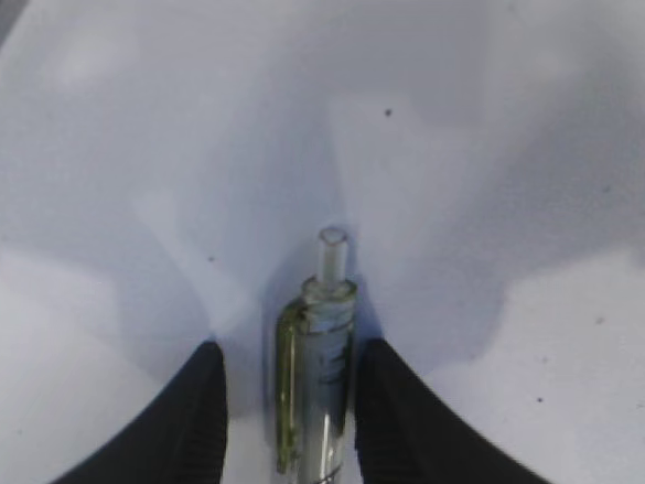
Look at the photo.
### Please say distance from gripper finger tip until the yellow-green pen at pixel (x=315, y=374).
approximately 0.5 inches

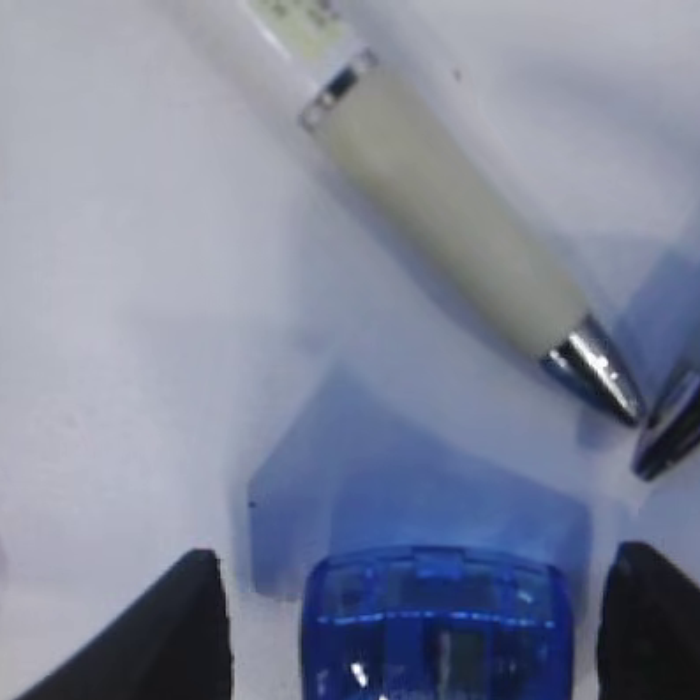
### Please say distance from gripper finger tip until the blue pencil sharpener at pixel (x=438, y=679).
approximately 0.6 inches

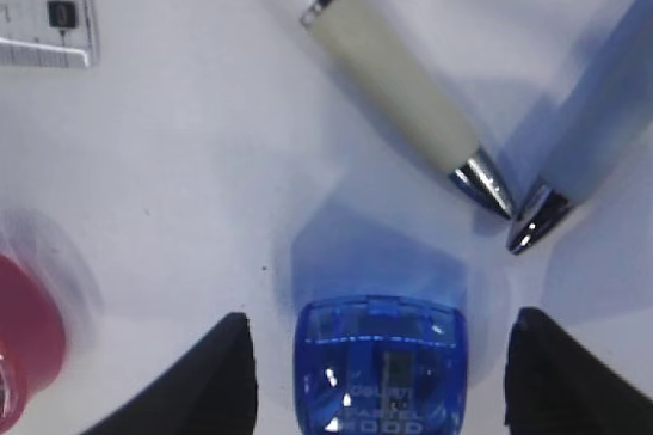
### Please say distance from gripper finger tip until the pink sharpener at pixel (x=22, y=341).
approximately 3.0 inches

